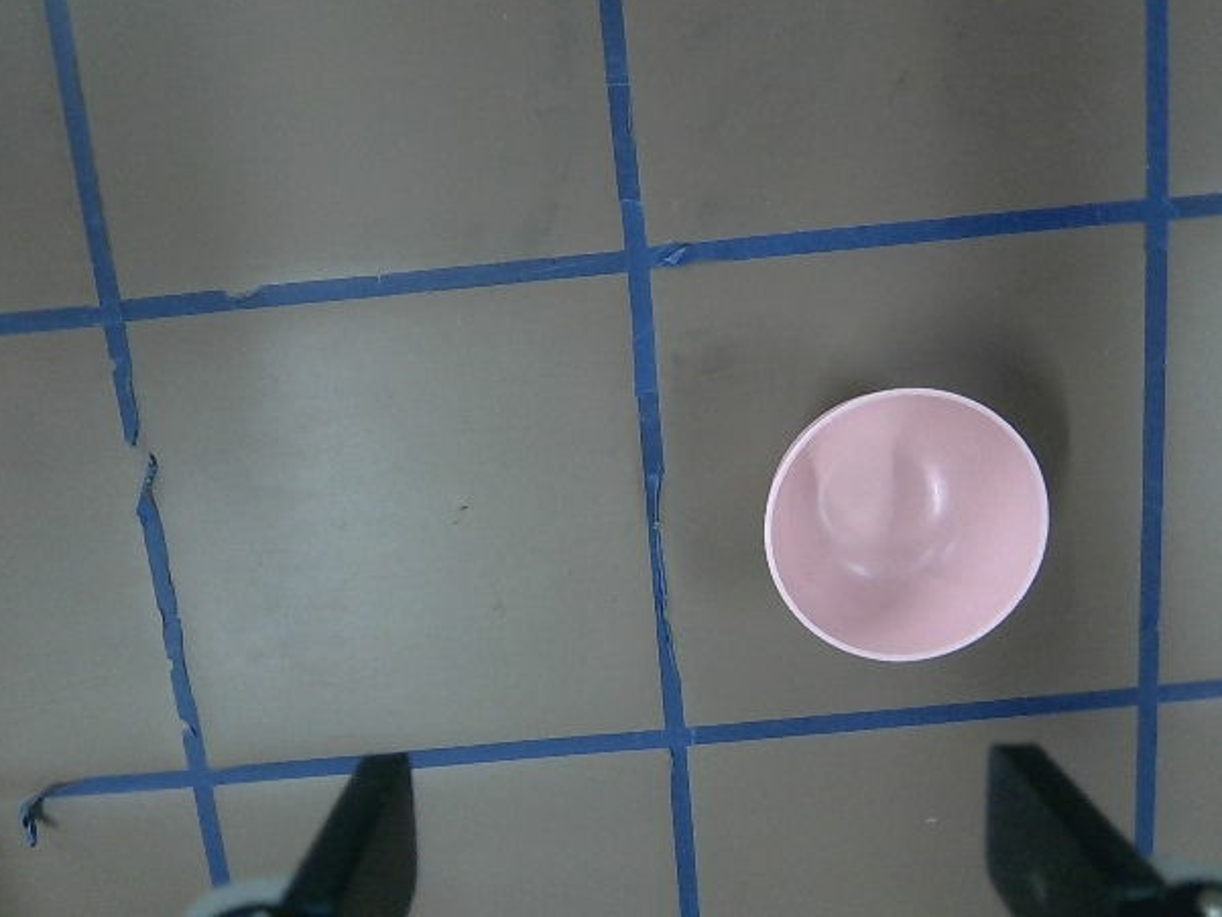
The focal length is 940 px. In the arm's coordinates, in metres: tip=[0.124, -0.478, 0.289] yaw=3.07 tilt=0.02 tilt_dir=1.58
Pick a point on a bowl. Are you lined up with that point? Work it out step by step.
Bowl: pixel (907, 511)
Going straight down, the gripper lands at: (653, 475)
Error right in the picture ≈ 0.121 m
Error up in the picture ≈ -0.019 m
Picture right, in the arm's axes = (cos(yaw), sin(yaw)) = (cos(3.07), sin(3.07)) = (-0.997, 0.072)
Picture up, in the arm's axes = (-sin(yaw), cos(yaw)) = (-0.072, -0.997)
Move = error right · picture right + error up · picture up = 0.121 · (-0.997, 0.072) + (-0.019) · (-0.072, -0.997) = (-0.119, 0.028) m
Goal = tip + move = (0.124, -0.478) + (-0.119, 0.028) = (0.005, -0.450) m
Length of the move = √((-0.119)² + 0.028²) = 0.122 m
Lined up (within 0.02 m)? 0.122 ≥ 0.02, so no
